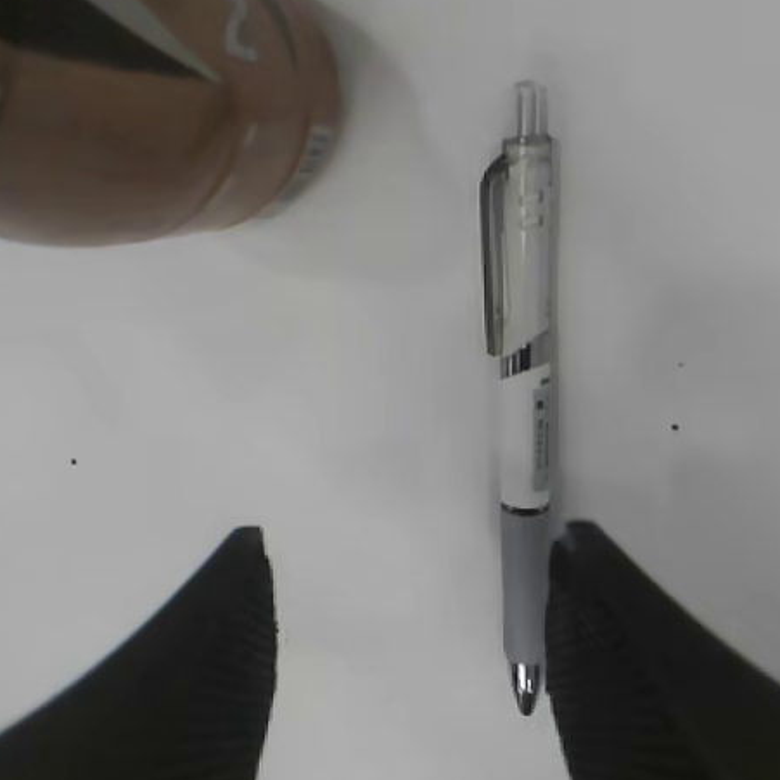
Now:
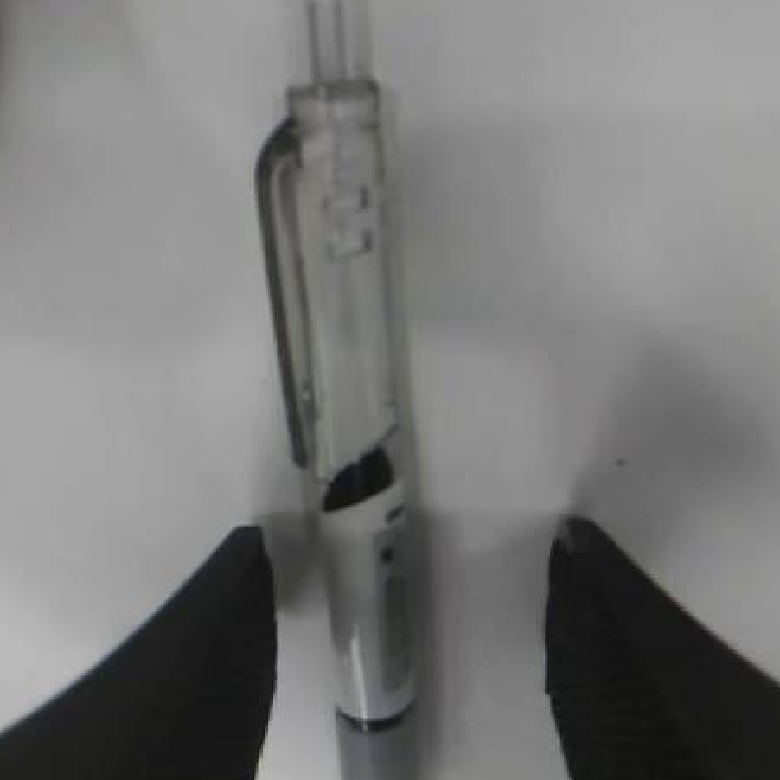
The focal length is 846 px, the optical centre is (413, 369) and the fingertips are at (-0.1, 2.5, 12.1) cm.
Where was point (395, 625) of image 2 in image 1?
[541, 450]
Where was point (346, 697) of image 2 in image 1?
[507, 493]
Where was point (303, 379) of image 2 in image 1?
[497, 305]
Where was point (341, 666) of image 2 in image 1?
[505, 473]
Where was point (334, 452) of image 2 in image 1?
[511, 344]
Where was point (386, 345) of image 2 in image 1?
[547, 279]
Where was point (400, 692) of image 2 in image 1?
[542, 493]
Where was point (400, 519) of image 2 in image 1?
[547, 385]
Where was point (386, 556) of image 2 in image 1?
[539, 405]
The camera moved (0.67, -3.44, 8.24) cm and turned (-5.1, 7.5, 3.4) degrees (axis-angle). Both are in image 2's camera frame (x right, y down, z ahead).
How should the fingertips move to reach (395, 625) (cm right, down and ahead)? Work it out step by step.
Match in image 1: (541, 450)
Lens distortion: small
Without the rotation = (541, 450) rotated by (5.1, -7.5, -3.4) degrees = (431, 370)
Shift in y = 370 − 625 = -255 px
Pixels from centre = 370 − 369 = 1 px
Depth = (focal length × move down − pixels from centre × move ahead) ÷ shift = (846 × (-3.44) − 1 × 8.24) ÷ (-255) = (-2910.24 − 8.24) ÷ (-255) = -2918.48 ÷ (-255) = 11.4 cm
Right of the camera = (x − centre x) × depth ÷ focal length = (395 − 413) × 11.4 ÷ 846 = -0.2 cm
Down from the camera = (y − centre y) × depth ÷ focal length = (625 − 369) × 11.4 ÷ 846 = 3.4 cm
From the fingertips = (right, down, depth) − fingertips = (-0.2, 3.4, 11.4) − (-0.1, 2.5, 12.1) = (-0.1, 0.9, -0.7) cm
Between the fingers? yes
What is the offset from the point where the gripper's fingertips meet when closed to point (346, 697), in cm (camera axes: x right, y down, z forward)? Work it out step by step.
Match in image 1: (507, 493)
Lens distortion: small
Without the rotation = (507, 493) rotated by (5.1, -7.5, -3.4) degrees = (400, 414)
Shift in y = 414 − 697 = -283 px
Pixels from centre = 414 − 369 = 45 px
Depth = (focal length × move down − pixels from centre × move ahead) ÷ shift = (846 × (-3.44) − 45 × 8.24) ÷ (-283) = (-2910.24 − 370.8) ÷ (-283) = -3281.04 ÷ (-283) = 11.6 cm
Right of the camera = (x − centre x) × depth ÷ focal length = (346 − 413) × 11.6 ÷ 846 = -0.9 cm
Down from the camera = (y − centre y) × depth ÷ focal length = (697 − 369) × 11.6 ÷ 846 = 4.5 cm
From the fingertips = (right, down, depth) − fingertips = (-0.9, 4.5, 11.6) − (-0.1, 2.5, 12.1) = (-0.8, 2.0, -0.5) cm
Between the fingers? maybe
